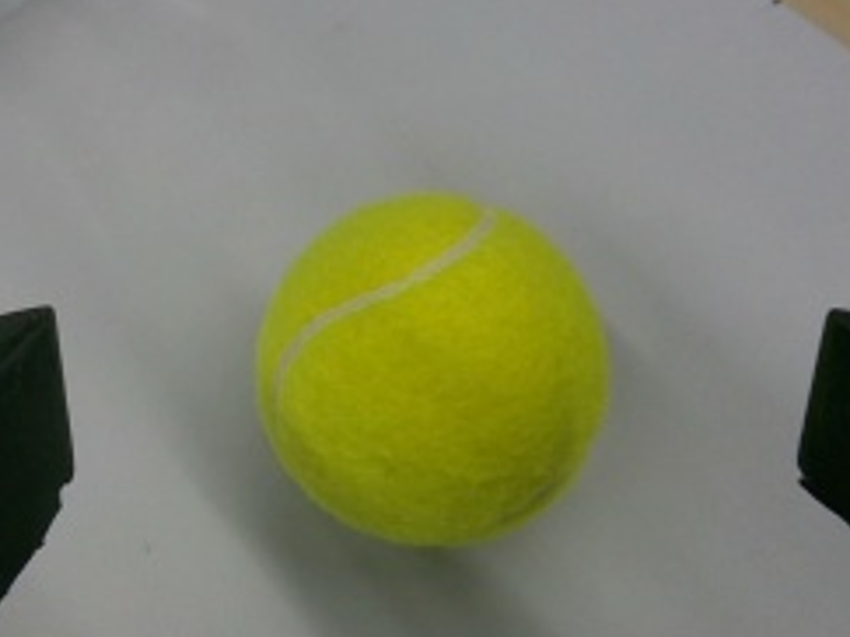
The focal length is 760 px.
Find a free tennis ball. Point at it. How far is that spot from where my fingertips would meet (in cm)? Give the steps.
Where the fingertips would meet: pixel (429, 330), depth ≈ 11.2 cm
Free tennis ball: pixel (435, 369), depth ≈ 11.6 cm
Ahead = object depth − fingertip depth = 11.6 − 11.2 = 0.4 cm
Right of the fingertips ≈ 0.1 cm
Down from the fingertips ≈ 0.6 cm
Straight-line distance = √(ahead² + right² + down²) = √(0.4² + 0.1² + 0.6²) = 0.7 cm
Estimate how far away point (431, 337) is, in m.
0.117
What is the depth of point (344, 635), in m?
0.158
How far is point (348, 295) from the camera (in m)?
0.124
